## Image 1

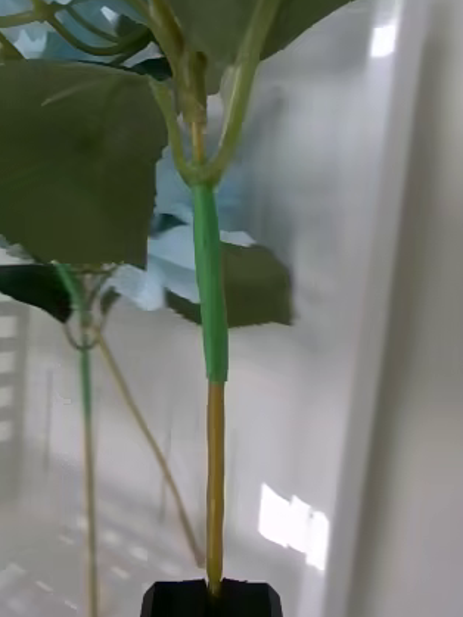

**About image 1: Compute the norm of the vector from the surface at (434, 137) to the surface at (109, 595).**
0.303 m.

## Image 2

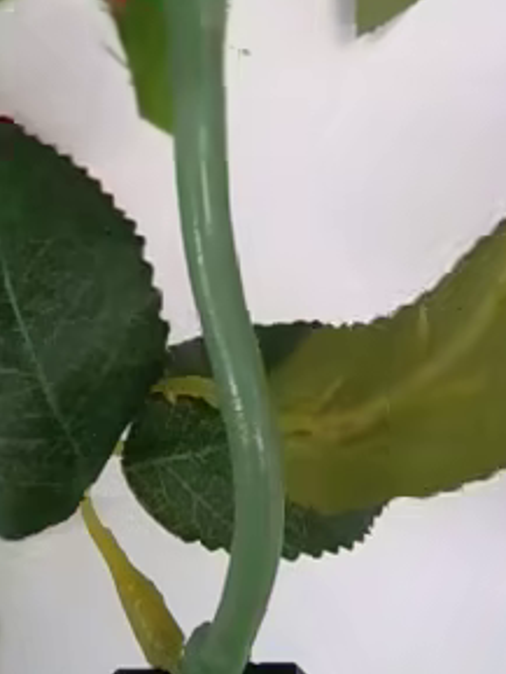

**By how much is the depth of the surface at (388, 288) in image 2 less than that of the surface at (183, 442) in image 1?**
0.045 m.

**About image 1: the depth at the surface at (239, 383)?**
0.316 m.

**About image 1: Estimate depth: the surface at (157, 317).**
0.346 m.

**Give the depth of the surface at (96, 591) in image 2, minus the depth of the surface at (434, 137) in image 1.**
0.074 m.

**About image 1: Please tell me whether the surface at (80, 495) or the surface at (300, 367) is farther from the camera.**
The surface at (80, 495).

